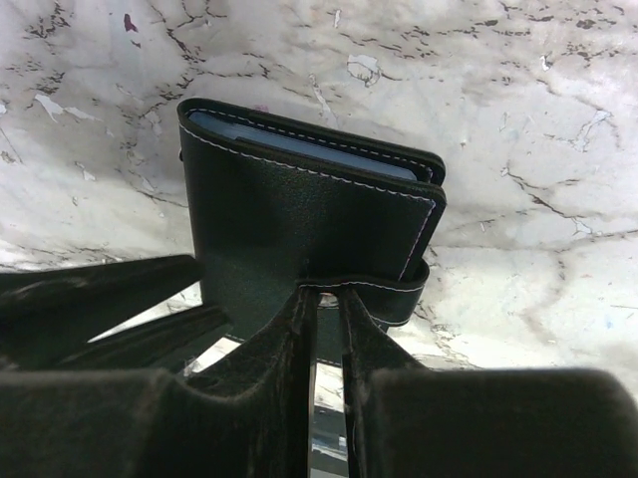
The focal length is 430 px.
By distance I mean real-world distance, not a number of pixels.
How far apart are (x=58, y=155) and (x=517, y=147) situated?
15.1cm

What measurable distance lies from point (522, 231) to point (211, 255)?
103 millimetres

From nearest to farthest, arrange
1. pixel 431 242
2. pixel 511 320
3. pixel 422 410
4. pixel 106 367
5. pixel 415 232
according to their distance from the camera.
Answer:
pixel 422 410 < pixel 106 367 < pixel 415 232 < pixel 431 242 < pixel 511 320

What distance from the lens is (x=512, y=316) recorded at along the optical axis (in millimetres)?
163

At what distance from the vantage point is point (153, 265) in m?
0.113

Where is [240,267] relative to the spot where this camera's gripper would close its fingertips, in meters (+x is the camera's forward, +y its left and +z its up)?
(0.003, 0.030, 0.010)

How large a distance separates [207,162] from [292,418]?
7.3 centimetres

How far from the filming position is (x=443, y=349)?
190 millimetres

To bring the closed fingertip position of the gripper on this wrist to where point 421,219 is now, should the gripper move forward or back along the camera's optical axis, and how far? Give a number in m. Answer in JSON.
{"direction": "back", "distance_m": 0.030}

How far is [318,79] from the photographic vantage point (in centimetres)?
11.2

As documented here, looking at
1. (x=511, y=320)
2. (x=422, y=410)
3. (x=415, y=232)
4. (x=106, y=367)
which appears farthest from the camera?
(x=511, y=320)

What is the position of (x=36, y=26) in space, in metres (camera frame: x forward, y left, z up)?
(0.120, 0.076, 0.058)

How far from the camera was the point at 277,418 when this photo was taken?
0.218ft

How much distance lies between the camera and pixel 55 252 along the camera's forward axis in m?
0.204

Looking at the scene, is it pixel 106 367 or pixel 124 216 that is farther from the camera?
pixel 124 216

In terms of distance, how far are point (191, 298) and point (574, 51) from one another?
0.569 ft

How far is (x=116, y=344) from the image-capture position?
0.317 ft

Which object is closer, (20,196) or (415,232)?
(415,232)

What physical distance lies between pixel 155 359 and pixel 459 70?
98 mm

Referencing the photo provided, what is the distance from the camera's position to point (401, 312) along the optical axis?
147mm

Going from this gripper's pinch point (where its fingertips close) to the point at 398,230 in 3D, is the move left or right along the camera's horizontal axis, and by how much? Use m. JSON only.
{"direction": "right", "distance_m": 0.020}

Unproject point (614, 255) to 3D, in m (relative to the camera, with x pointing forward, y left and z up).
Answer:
(0.131, -0.093, -0.005)

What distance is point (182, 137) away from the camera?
0.402ft

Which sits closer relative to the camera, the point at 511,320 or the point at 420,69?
the point at 420,69

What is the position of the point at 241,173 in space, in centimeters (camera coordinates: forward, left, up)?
(12.1, 2.1, 1.8)

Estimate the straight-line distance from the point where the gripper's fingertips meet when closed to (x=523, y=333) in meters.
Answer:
0.084

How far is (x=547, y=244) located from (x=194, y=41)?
119 millimetres
